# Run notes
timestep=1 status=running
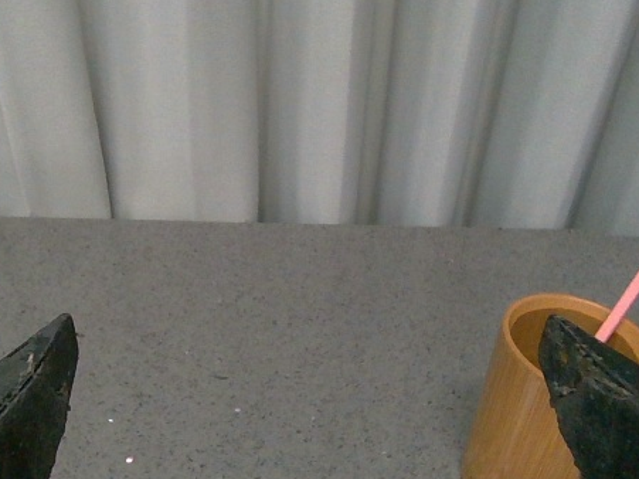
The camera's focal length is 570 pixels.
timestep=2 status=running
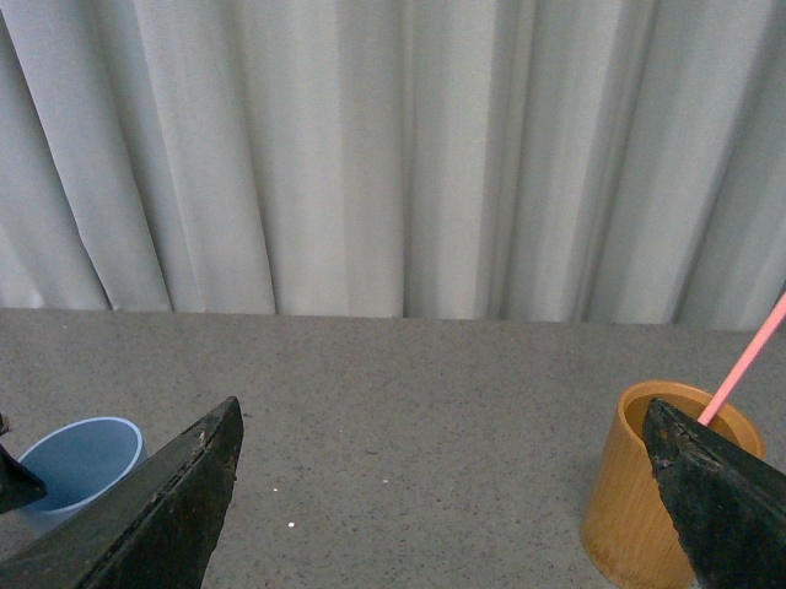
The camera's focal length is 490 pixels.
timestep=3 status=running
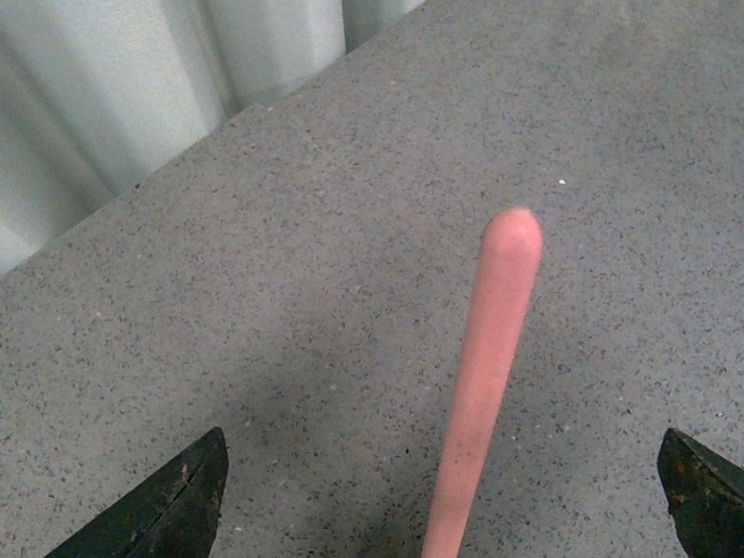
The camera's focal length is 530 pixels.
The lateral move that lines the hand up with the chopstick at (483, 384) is 0.3 in right.
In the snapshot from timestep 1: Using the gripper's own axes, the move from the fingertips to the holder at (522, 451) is 5.7 in right, 8.2 in down and 5.0 in forward.
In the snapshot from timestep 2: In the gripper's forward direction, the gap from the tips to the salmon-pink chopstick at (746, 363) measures 6.2 in.
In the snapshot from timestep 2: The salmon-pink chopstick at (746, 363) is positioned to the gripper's right.
